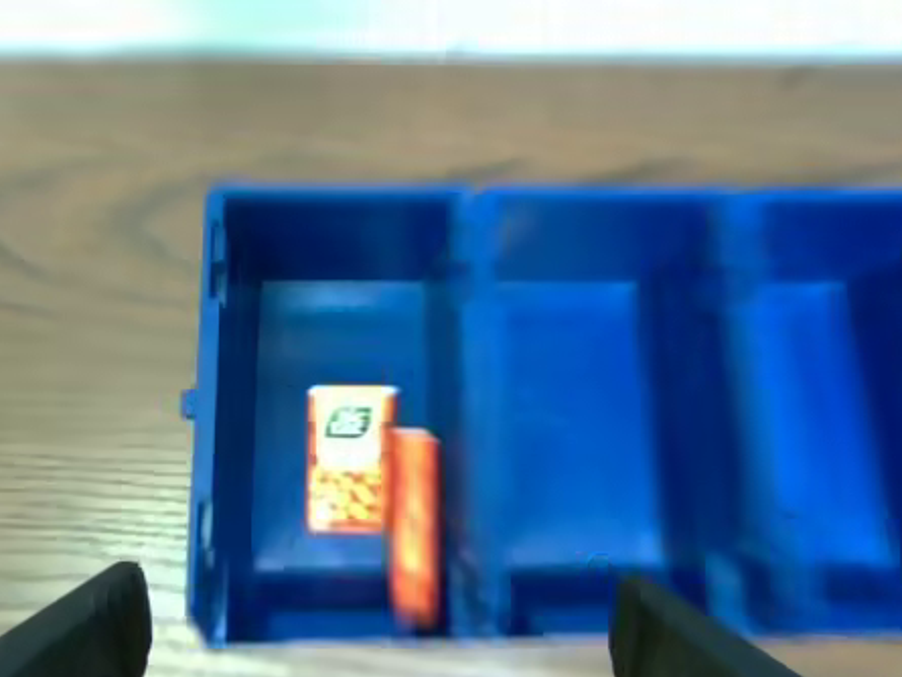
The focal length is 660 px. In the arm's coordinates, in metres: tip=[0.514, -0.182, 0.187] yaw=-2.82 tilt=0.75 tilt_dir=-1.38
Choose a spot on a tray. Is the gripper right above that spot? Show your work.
Tray: pixel (584, 223)
Where the gripper would land: (342, 570)
Gap right in the image ≈ 0.088 m
Gap up in the image ≈ 0.133 m
Image right, in the arm's axes = (cos(yaw), sin(yaw)) = (cos(-2.82), sin(-2.82)) = (-0.949, -0.316)
Image up, in the arm's axes = (-sin(yaw), cos(yaw)) = (0.316, -0.949)
Move = gap right × image right + gap up × image up = 0.088 × (-0.949, -0.316) + 0.133 × (0.316, -0.949) = (-0.041, -0.154) m
Goal = tip + move = (0.514, -0.182) + (-0.041, -0.154) = (0.473, -0.336) m
Length of the move = √((-0.041)² + (-0.154)²) = 0.159 m
Lined up (within 0.02 m)? 0.159 ≥ 0.02, so no
